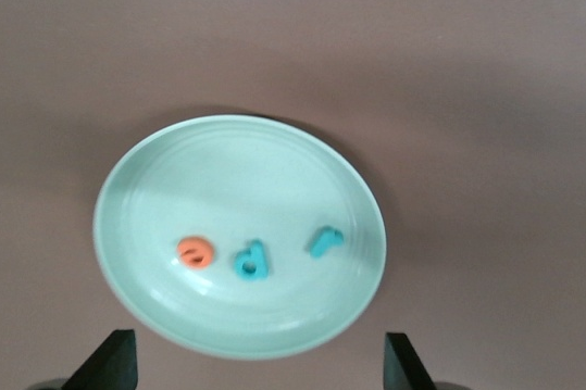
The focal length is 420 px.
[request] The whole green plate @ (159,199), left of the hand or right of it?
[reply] left
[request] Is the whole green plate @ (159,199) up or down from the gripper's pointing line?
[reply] up
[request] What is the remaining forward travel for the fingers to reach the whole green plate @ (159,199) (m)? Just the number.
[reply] 0.135
